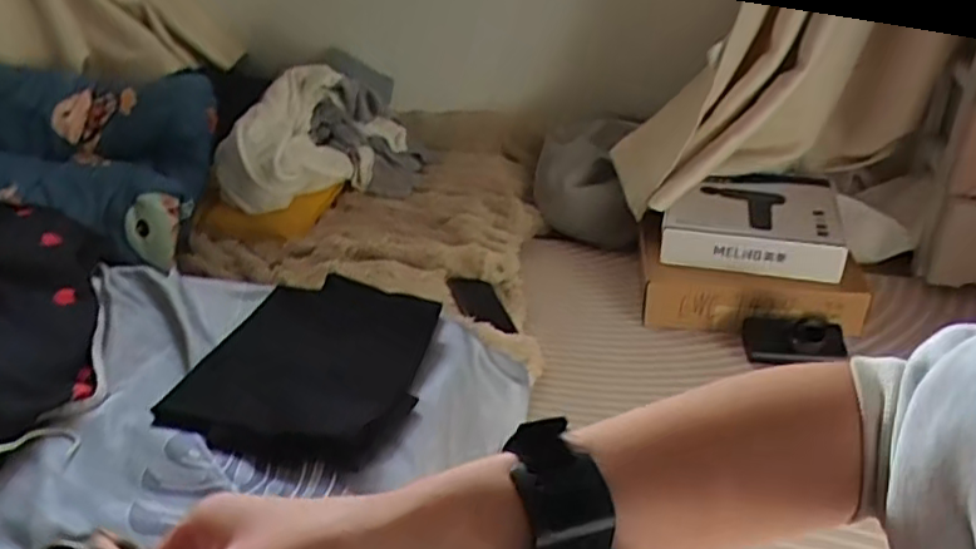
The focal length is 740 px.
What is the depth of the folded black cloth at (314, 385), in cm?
84.3
